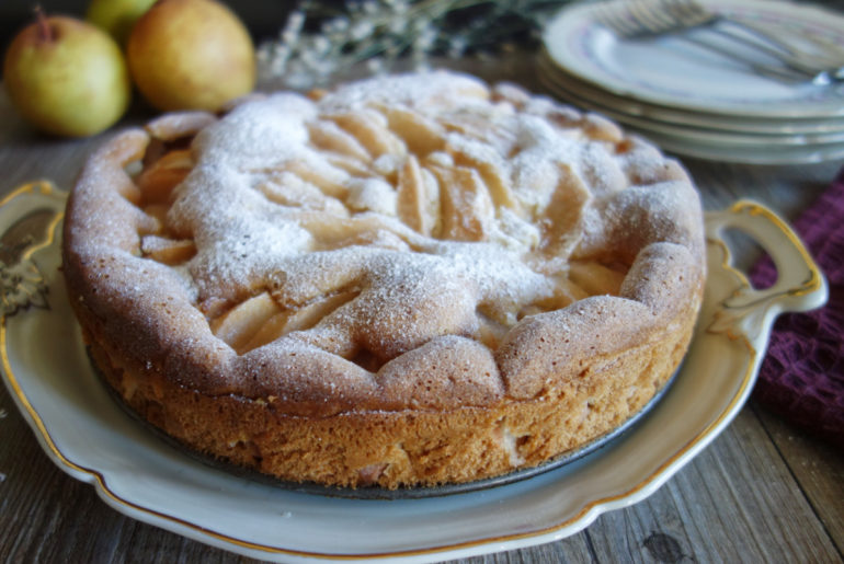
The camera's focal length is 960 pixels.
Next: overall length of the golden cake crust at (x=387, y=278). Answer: 0.245 meters
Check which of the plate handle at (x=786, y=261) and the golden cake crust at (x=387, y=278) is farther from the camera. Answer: The plate handle
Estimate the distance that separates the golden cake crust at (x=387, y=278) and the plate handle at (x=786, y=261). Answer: 0.183 meters
